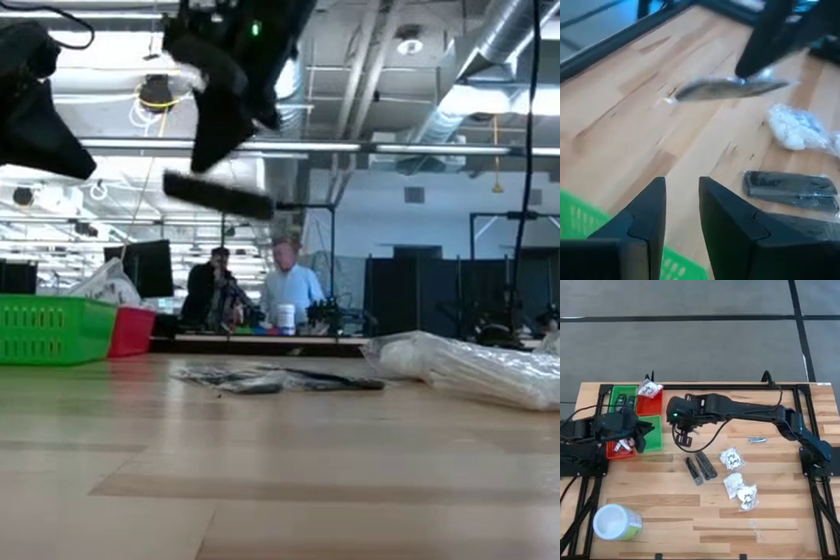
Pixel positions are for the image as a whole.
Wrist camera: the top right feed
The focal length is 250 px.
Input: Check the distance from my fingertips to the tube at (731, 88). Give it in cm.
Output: 9
